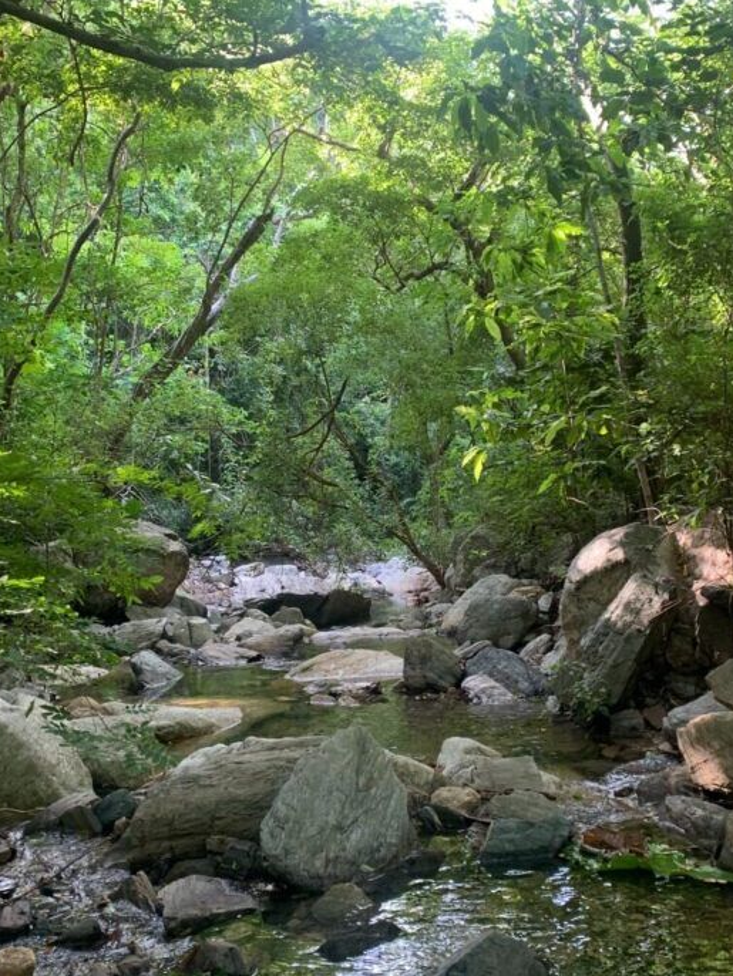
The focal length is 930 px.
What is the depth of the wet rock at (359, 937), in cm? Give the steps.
Endpoints: (318, 953), (399, 927)
Physical span ≈ 37.3 cm
Span in pixels = √((399 − 318)² + (953 − 927)²) = 85 px
Depth = focal length × physical span / span in pixels = 930 × 37.3 / 85 = 408.1 cm
